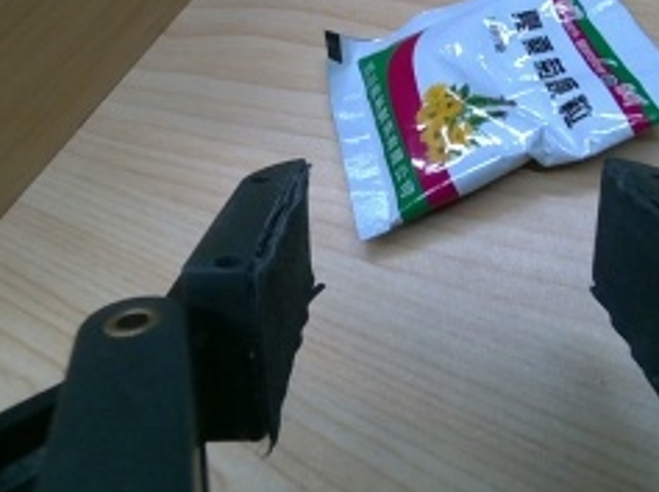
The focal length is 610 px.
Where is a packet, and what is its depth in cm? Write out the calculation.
Location: (518, 76)
Opposite edges: (341, 137), (652, 44)
Apparent size = sqrt((652 - 341)^2 + (137 - 44)^2) = 325 px
Real size ≈ 8.0 cm
Distance from the camera = focal length * real size / apparent size = 610 * 8.0 / 325 = 15.0 cm
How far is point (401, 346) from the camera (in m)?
0.125
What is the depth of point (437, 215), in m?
0.142
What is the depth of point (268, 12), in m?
0.200
